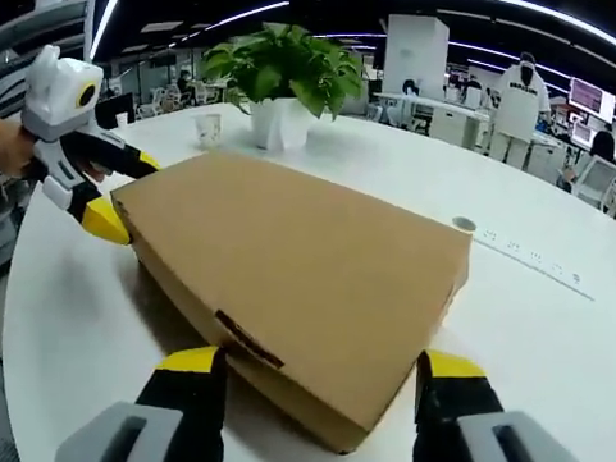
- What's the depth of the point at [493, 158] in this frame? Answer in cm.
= 215.8
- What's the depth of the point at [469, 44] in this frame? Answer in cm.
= 427.5
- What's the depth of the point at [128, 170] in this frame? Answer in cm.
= 24.7
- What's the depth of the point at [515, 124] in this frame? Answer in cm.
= 181.5
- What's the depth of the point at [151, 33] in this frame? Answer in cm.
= 416.4
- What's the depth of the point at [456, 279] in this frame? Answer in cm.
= 12.6
